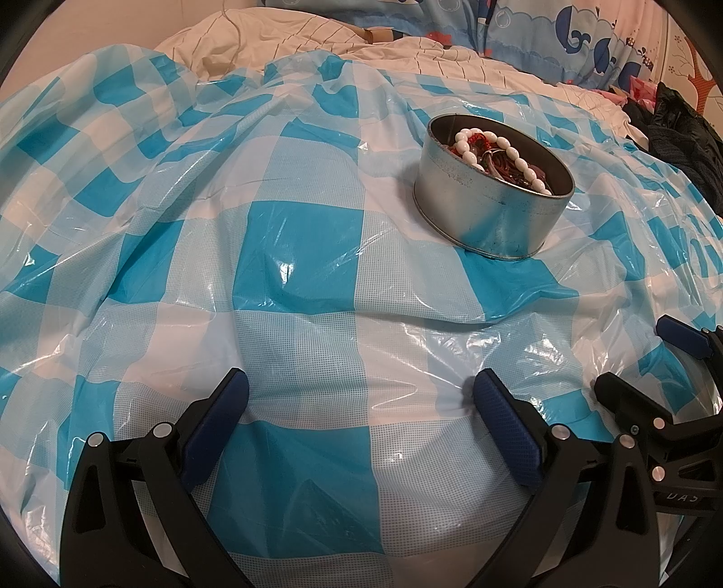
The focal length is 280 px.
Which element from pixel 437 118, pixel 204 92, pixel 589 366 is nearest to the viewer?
pixel 589 366

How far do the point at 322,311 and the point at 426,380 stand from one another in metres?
0.053

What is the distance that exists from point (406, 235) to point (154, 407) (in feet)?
0.482

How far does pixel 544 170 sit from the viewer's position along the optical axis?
0.150 meters

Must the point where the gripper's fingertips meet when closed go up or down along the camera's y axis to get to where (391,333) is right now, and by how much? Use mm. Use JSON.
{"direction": "up", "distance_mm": 19}

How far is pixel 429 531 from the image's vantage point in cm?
7.0

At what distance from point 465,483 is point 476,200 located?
0.127 m

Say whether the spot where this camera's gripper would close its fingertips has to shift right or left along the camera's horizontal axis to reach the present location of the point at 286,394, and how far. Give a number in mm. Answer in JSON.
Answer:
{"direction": "left", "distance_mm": 28}

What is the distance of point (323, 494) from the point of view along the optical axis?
80 millimetres

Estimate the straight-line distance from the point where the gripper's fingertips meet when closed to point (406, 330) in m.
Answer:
0.031

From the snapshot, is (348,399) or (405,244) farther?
(405,244)

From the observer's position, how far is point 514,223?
0.125 m

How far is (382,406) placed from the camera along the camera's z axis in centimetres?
10.1

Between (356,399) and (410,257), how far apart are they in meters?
0.069

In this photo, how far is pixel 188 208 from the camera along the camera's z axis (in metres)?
0.143

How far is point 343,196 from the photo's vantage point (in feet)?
0.442

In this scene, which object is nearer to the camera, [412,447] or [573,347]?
[412,447]

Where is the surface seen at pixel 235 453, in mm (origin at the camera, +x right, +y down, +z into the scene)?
(-48, 61, 88)

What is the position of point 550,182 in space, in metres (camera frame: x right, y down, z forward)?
(0.130, -0.077, 0.146)

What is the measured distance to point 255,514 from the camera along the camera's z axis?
0.239 ft

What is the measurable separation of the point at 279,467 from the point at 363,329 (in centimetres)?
6.7

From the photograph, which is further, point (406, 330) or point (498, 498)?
point (406, 330)

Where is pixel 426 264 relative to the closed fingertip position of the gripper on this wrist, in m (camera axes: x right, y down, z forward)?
(0.033, -0.050, 0.002)

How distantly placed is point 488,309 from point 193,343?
0.449 feet

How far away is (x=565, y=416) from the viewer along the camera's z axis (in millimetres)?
95

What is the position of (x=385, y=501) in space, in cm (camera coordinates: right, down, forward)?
(0.9, 7.2, 7.9)

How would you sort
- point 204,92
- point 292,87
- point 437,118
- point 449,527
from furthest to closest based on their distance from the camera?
1. point 204,92
2. point 292,87
3. point 437,118
4. point 449,527
